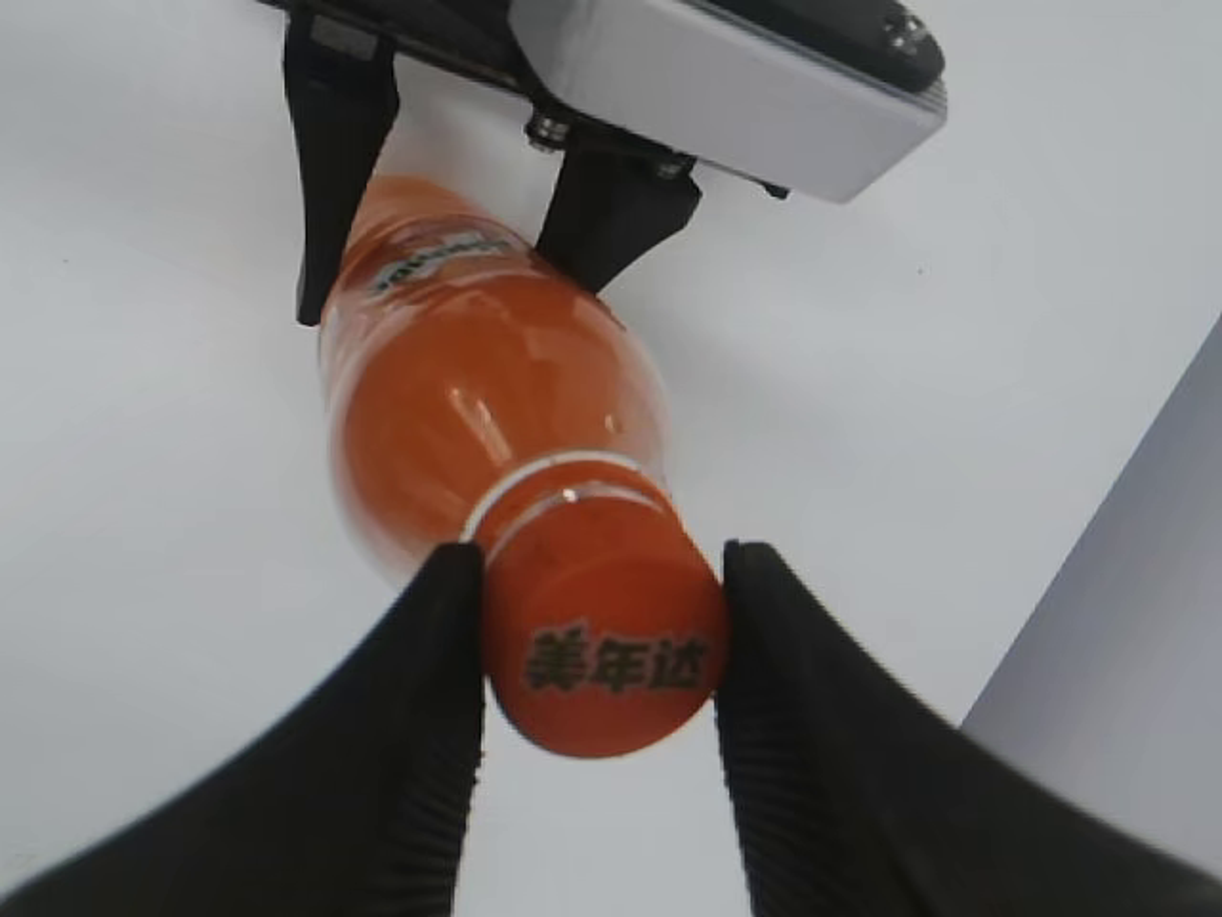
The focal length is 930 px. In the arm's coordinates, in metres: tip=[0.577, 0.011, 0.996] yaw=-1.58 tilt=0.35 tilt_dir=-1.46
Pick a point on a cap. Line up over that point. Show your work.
Cap: at (602, 639)
Going straight down, the gripper lands at: (606, 620)
Offset right in the image ~ -0.005 m
Offset up in the image ~ 0.008 m, after correcting for the viewing angle (in raw pixels, the point is below the landing spot)
Image right, in the arm's axes = (cos(yaw), sin(yaw)) = (cos(-1.58), sin(-1.58)) = (-0.009, -1.000)
Image up, in the arm's axes = (-sin(yaw), cos(yaw)) = (1.000, -0.009)
Move = offset right * image right + offset up * image up = -0.005 * (-0.009, -1.000) + 0.008 * (1.000, -0.009) = (0.008, 0.005) m
Target = tip + move = (0.577, 0.011) + (0.008, 0.005) = (0.585, 0.016) m
Distance to move = sqrt(0.008**2 + 0.005**2) = 0.009 m
Lined up before moving (within 0.02 m)? 0.009 < 0.02, so yes
